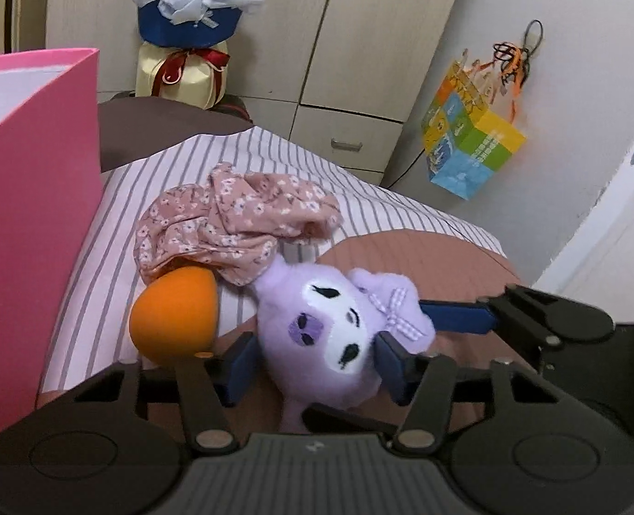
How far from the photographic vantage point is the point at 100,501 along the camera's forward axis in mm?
36

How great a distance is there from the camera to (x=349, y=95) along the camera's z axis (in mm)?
865

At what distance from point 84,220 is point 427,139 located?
2.300 feet

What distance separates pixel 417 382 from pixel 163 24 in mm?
601

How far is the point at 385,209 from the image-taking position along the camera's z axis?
30.0 cm

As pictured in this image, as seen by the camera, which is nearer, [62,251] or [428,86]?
[62,251]

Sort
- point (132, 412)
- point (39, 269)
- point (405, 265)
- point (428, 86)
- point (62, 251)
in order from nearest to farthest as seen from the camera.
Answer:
point (132, 412) → point (39, 269) → point (62, 251) → point (405, 265) → point (428, 86)

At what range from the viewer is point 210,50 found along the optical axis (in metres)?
0.530

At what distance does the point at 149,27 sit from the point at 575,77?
2.432 ft

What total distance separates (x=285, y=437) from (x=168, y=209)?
138 mm

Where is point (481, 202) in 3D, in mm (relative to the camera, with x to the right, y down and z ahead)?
(347, -116, 666)

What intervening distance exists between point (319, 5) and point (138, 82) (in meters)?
0.453

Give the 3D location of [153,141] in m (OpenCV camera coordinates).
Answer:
(-0.149, -0.106, 0.278)

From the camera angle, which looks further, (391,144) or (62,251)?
(391,144)

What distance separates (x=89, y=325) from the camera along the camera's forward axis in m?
0.146

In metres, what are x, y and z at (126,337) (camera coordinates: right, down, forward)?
(-0.095, 0.040, 0.151)

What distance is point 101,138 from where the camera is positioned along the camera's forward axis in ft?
0.855

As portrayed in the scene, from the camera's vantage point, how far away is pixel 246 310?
0.606 ft

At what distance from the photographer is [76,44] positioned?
1.794 feet

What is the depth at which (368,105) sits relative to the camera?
2.952ft

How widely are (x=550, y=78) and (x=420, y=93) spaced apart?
1.592 ft

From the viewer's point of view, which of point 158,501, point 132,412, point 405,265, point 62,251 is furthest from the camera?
point 405,265

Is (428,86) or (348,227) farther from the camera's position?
(428,86)
